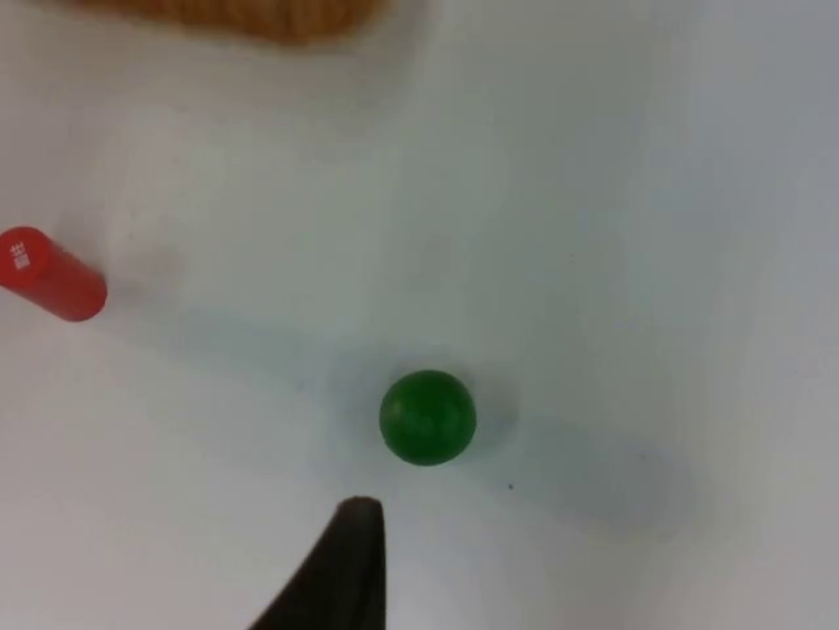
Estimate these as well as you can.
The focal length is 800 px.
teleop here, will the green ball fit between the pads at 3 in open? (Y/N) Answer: Y.
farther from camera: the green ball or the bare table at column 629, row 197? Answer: The bare table.
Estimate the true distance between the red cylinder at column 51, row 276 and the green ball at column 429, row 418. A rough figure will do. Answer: 7 in.
